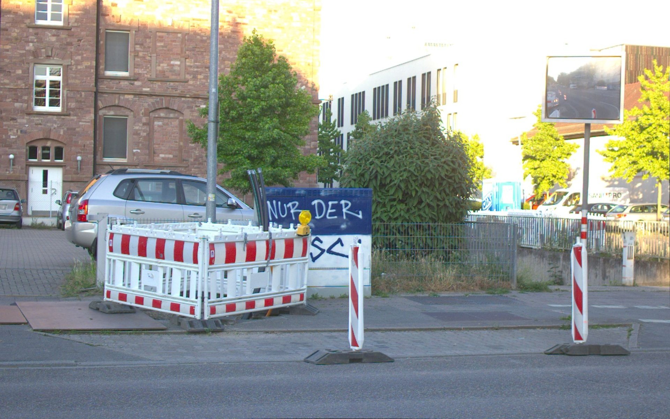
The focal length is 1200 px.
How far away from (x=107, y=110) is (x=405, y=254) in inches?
1360

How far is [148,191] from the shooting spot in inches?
824

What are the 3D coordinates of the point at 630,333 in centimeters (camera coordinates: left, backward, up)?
(-360, -1450, -154)

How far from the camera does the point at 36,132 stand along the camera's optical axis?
51978mm

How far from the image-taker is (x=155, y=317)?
1413 cm

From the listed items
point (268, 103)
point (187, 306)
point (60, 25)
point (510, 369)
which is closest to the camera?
point (510, 369)

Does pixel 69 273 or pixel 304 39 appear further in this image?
pixel 304 39

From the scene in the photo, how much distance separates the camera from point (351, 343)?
43.3 ft

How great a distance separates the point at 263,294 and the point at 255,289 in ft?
0.55

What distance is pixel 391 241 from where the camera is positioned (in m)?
20.4

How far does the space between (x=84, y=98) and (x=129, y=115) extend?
2.35 metres

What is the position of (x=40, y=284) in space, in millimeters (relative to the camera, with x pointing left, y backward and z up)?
(4329, -17693, -1165)

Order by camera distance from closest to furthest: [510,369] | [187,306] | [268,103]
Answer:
[510,369] → [187,306] → [268,103]

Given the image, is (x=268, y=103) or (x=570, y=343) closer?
(x=570, y=343)

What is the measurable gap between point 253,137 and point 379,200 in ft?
96.2

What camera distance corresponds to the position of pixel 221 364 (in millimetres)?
11330

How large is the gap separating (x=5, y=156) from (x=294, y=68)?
13.8m

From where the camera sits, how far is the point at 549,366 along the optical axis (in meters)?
11.5

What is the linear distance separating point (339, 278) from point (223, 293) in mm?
3875

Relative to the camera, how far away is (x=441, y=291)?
18084 millimetres

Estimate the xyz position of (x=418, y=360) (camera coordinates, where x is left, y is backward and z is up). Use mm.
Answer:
(-846, -11808, -1517)

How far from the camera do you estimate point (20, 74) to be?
51.8 metres
